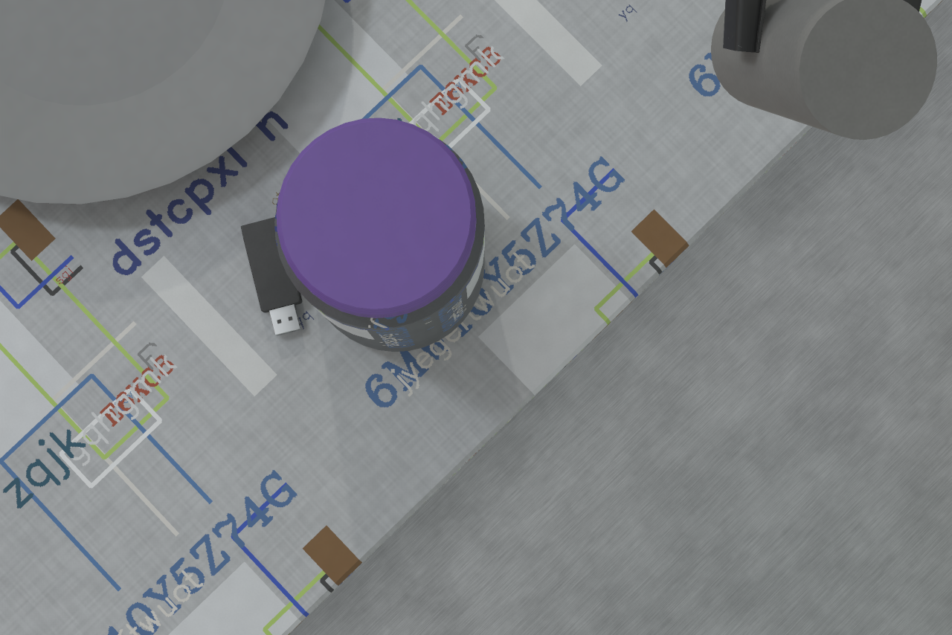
(1) Which lies at the greater depth: the plug at (271,276) or the jar at (383,233)?
Solution: the plug
(2) Could you tell me how far apart the cylinder at (834,65) and the jar at (383,233) really are?
Solution: ~25.2 cm
(3) Depth estimate for point (279,231), please.
Solution: ~53.6 cm
(4) How far from the camera would you say point (338,176) is?
Solution: ~53.7 cm
(5) Find the depth of point (352,336).
Solution: ~62.6 cm
(6) Depth to point (623,337), please.
Solution: ~161.2 cm
